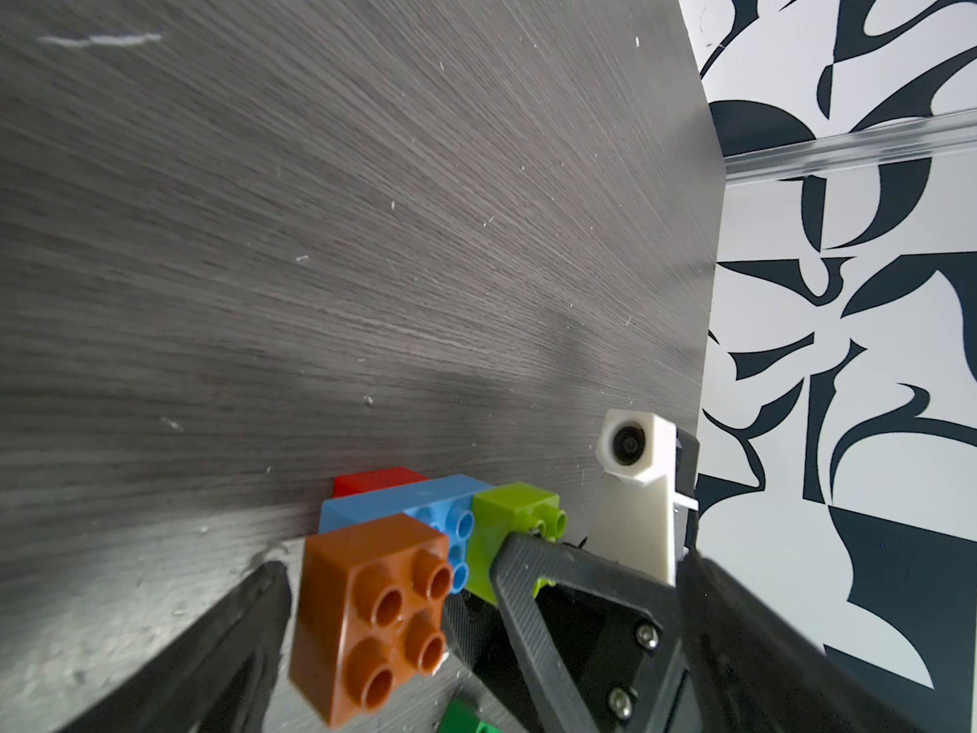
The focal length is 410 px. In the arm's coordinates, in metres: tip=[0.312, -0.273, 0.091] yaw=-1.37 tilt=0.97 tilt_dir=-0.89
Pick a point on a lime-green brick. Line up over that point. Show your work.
Lime-green brick: pixel (515, 507)
Going straight down, the gripper lands at: (311, 501)
Gap right in the picture ≈ 0.042 m
Gap up in the picture ≈ -0.001 m
Picture right, in the arm's axes = (cos(yaw), sin(yaw)) = (cos(-1.37), sin(-1.37)) = (0.199, -0.980)
Picture up, in the arm's axes = (-sin(yaw), cos(yaw)) = (0.980, 0.199)
Move = gap right × picture right + gap up × picture up = 0.042 × (0.199, -0.980) + (-0.001) × (0.980, 0.199) = (0.007, -0.041) m
New position = tip + move = (0.312, -0.273) + (0.007, -0.041) = (0.319, -0.314) m
Length of the move = √(0.007² + (-0.041)²) = 0.042 m
Lined up already (within 0.02 m)? 0.042 ≥ 0.02, so no
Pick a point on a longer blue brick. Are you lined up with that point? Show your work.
Longer blue brick: pixel (438, 499)
Going straight down, the gripper lands at: (311, 501)
Gap right in the picture ≈ 0.023 m
Gap up in the picture ≈ 0.002 m
Picture right, in the arm's axes = (cos(yaw), sin(yaw)) = (cos(-1.37), sin(-1.37)) = (0.199, -0.980)
Picture up, in the arm's axes = (-sin(yaw), cos(yaw)) = (0.980, 0.199)
Move = gap right × picture right + gap up × picture up = 0.023 × (0.199, -0.980) + 0.002 × (0.980, 0.199) = (0.007, -0.022) m
New position = tip + move = (0.312, -0.273) + (0.007, -0.022) = (0.319, -0.295) m
Length of the move = √(0.007² + (-0.022)²) = 0.023 m
Lined up (within 0.02 m)? 0.023 ≥ 0.02, so no
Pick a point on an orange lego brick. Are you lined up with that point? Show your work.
Orange lego brick: pixel (377, 571)
Going straight down, the gripper lands at: (311, 501)
Gap right in the picture ≈ -0.018 m (measured in the arm's xy plane; from this camera angle, the point appears right of the landing spot)
Gap up in the picture ≈ 0.007 m (measured in the arm's xy plane; from this camera angle, the point appears below the landing spot)
Picture right, in the arm's axes = (cos(yaw), sin(yaw)) = (cos(-1.37), sin(-1.37)) = (0.199, -0.980)
Picture up, in the arm's axes = (-sin(yaw), cos(yaw)) = (0.980, 0.199)
Move = gap right × picture right + gap up × picture up = -0.018 × (0.199, -0.980) + 0.007 × (0.980, 0.199) = (0.003, 0.019) m
New position = tip + move = (0.312, -0.273) + (0.003, 0.019) = (0.315, -0.254) m
Length of the move = √(0.003² + 0.019²) = 0.019 m
Lined up (within 0.02 m)? 0.019 < 0.02, so yes
